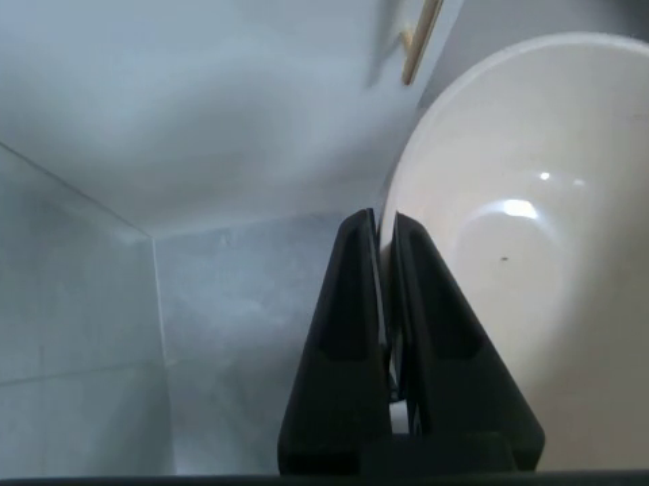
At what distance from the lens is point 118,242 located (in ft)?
2.23

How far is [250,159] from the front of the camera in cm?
49.3

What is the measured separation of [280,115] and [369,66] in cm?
9.7

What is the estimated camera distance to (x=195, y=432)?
79.5 centimetres

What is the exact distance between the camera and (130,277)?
70.7 centimetres

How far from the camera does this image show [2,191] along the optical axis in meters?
0.44

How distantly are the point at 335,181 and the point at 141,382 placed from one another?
0.43 metres

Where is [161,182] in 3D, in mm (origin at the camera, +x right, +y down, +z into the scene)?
(-187, -69, 520)

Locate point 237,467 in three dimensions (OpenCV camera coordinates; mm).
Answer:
(-158, 411, 806)

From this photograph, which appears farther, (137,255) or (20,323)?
(137,255)

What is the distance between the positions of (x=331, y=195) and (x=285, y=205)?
0.245 feet

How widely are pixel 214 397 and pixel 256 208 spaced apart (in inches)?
14.28

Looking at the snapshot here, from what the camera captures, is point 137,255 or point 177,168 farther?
point 137,255

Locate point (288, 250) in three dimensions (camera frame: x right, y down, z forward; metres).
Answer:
(-0.067, 0.014, 0.838)

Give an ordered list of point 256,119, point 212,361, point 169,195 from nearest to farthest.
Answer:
point 256,119
point 169,195
point 212,361

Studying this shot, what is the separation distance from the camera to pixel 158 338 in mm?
785

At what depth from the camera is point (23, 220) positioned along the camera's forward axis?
46.7cm

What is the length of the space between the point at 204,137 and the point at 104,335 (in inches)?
13.43

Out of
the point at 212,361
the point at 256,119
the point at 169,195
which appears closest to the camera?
the point at 256,119

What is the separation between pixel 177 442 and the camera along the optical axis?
2.584 feet

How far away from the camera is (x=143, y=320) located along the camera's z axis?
0.74 meters

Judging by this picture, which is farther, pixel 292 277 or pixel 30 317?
pixel 292 277

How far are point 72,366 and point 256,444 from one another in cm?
39.3
